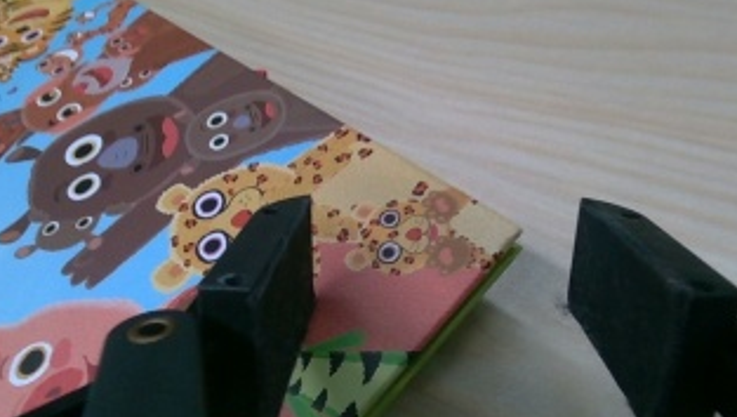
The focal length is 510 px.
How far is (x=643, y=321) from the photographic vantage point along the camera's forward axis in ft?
0.240

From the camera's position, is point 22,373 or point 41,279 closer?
point 22,373

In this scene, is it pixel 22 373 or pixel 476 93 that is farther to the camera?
pixel 476 93

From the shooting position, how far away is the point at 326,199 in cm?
13.3

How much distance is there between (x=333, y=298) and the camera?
0.106 meters

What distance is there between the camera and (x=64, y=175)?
17.6cm

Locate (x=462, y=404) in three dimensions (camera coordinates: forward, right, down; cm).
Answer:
(11.9, 2.2, 4.5)

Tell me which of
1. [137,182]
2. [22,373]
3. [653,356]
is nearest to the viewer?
[653,356]

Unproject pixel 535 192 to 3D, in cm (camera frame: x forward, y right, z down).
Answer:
(14.6, 4.9, -0.5)

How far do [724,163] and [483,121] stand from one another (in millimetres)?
70

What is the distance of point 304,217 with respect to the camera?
0.312ft

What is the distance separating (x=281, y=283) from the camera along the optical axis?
8.0 centimetres

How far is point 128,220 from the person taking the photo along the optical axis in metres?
0.152

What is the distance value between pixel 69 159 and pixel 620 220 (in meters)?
0.174

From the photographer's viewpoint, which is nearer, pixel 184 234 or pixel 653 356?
pixel 653 356

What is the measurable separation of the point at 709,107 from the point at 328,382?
0.451 ft

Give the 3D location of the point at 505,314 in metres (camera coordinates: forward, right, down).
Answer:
(0.128, 0.035, 0.027)

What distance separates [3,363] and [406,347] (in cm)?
9.7

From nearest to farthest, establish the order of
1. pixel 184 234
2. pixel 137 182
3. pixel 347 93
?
pixel 184 234, pixel 137 182, pixel 347 93

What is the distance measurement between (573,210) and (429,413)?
2.63 inches

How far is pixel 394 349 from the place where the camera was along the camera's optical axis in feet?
0.307

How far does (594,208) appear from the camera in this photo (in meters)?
0.091

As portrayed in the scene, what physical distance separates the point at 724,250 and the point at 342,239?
95mm
